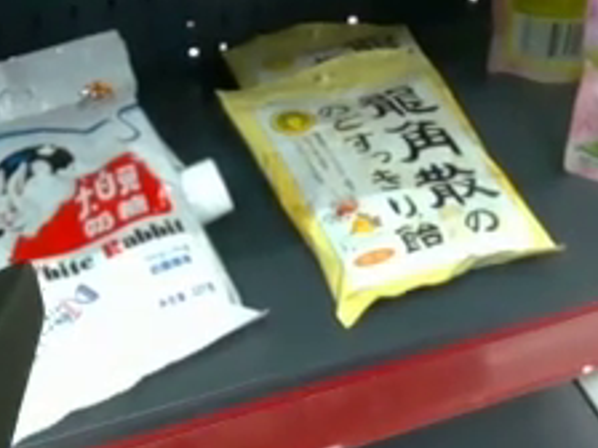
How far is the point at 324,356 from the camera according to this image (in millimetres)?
429

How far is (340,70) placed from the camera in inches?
22.48

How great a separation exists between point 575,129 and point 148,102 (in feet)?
0.88

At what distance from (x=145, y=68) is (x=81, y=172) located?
0.545 feet

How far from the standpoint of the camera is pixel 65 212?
44.8 cm

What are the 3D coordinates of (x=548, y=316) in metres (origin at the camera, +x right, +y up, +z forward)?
(0.130, -0.049, 0.454)

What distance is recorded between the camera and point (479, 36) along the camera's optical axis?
2.126 feet

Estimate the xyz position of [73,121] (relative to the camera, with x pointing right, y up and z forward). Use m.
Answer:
(-0.125, 0.054, 0.496)

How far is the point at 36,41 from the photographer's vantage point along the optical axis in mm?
577

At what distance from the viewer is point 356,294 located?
0.44 meters

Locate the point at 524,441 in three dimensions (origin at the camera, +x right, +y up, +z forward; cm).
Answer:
(21.8, -21.2, 83.1)

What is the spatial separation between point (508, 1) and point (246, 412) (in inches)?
12.87

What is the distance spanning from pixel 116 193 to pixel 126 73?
0.10m

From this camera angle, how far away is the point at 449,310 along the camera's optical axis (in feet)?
1.48

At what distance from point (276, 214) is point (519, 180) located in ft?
0.49

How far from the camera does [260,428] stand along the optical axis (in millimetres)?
416

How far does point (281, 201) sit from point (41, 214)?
129 millimetres

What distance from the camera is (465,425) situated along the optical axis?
847 mm
